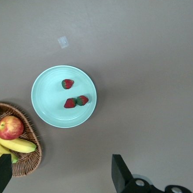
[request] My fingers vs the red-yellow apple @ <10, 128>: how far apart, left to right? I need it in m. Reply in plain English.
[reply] Measured sideways from the fingers, the position of the red-yellow apple @ <10, 128> is 0.178 metres left.
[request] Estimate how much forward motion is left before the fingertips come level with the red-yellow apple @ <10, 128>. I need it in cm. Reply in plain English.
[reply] Along where the gripper points, the separation between its tips and the red-yellow apple @ <10, 128> is 33.5 centimetres.
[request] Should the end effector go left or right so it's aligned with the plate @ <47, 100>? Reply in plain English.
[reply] Relative to my fingers, the plate @ <47, 100> is on my left.
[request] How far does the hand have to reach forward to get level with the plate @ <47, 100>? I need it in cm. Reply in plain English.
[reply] The fingertips would draw level with the plate @ <47, 100> after a forward move of 37.6 centimetres.
